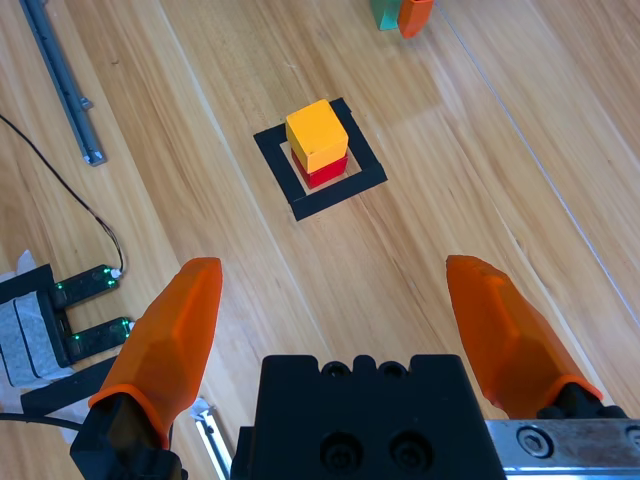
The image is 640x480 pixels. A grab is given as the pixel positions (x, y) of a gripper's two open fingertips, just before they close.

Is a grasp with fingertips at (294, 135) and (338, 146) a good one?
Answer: No

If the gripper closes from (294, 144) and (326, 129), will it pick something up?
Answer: No

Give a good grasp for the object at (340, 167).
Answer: [[276, 130], [356, 150]]

